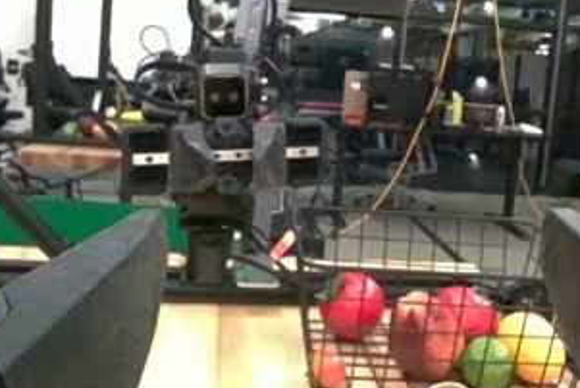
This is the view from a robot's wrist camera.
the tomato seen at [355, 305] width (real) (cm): 6.7
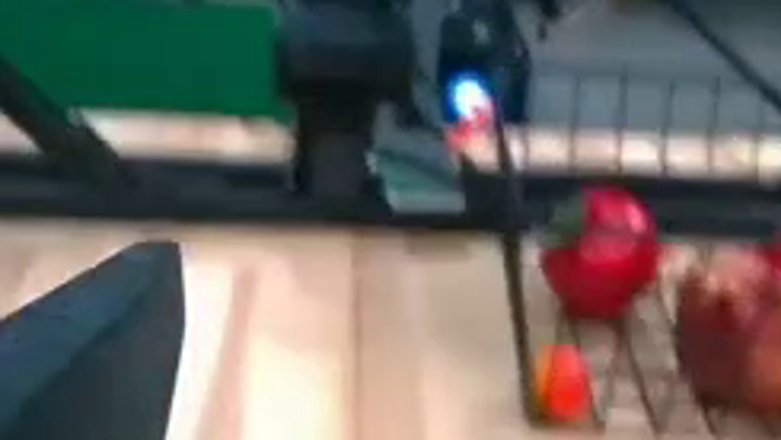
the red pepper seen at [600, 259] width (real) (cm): 5.9
